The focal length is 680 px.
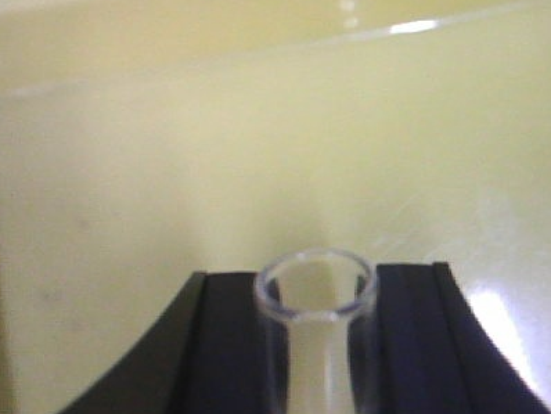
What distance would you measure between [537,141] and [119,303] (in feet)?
0.39

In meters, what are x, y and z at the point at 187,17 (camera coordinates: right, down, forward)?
(-0.022, -0.047, 0.168)

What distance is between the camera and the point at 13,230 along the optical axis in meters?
0.18

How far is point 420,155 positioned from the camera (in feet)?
0.60

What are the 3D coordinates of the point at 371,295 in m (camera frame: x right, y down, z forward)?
(0.014, 0.013, 0.101)

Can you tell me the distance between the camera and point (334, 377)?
122mm

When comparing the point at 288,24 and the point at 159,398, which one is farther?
the point at 288,24

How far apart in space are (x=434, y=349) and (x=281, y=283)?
31 millimetres

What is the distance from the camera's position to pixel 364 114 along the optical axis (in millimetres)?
184

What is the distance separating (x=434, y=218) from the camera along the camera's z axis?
0.594ft

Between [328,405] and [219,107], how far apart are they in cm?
8.1

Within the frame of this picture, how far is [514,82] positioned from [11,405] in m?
0.15

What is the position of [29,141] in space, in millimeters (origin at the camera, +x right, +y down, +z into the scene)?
(-65, -18, 186)

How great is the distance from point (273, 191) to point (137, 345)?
9.5cm

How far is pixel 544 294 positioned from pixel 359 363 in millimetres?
95

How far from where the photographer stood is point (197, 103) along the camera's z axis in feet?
0.61

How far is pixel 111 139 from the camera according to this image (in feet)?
0.61

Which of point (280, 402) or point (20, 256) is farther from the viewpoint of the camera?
point (20, 256)

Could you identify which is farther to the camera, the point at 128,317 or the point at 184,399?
the point at 128,317

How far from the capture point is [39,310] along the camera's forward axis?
181 millimetres

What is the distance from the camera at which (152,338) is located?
0.308ft
